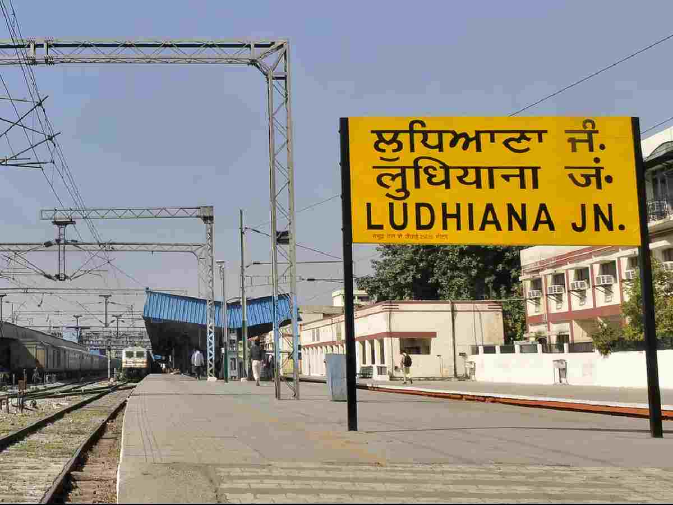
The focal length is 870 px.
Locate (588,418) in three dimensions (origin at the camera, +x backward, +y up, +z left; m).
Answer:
(-16.70, -3.18, -4.83)

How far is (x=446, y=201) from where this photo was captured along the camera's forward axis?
521 inches

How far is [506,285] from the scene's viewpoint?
64.8 metres

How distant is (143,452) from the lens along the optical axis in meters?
9.70

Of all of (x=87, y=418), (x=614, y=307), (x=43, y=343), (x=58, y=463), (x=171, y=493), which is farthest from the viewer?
(x=43, y=343)

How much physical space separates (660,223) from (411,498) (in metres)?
29.1

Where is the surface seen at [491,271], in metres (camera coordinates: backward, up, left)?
(-64.50, -1.43, -11.48)

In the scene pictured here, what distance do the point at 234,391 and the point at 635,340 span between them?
569 inches

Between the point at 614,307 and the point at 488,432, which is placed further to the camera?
the point at 614,307

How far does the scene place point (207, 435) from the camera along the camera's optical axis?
11969mm

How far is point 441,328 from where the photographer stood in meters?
53.0

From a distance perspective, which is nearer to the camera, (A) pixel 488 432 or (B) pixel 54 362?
(A) pixel 488 432

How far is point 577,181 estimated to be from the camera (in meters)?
13.4

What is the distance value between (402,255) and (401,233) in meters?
58.5

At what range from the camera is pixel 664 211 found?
33.8 metres

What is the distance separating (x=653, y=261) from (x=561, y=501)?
1084 inches

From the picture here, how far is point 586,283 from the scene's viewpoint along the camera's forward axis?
132ft

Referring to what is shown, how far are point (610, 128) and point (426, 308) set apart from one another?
3976 cm

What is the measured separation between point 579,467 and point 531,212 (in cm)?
508

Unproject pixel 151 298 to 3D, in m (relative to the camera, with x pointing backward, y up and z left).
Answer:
(-54.12, -2.87, 11.48)

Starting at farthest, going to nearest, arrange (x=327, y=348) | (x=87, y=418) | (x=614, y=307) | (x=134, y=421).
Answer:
1. (x=327, y=348)
2. (x=614, y=307)
3. (x=87, y=418)
4. (x=134, y=421)

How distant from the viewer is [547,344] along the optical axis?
3912 centimetres
